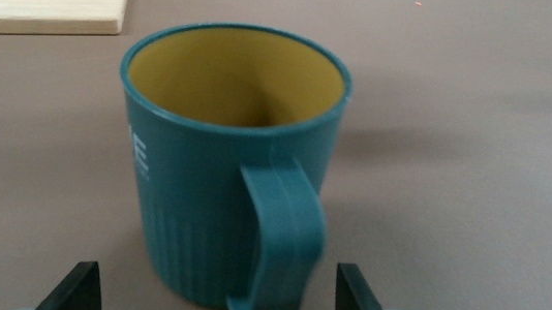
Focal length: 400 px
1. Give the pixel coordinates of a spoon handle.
No spoon handle in this image
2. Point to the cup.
220,151
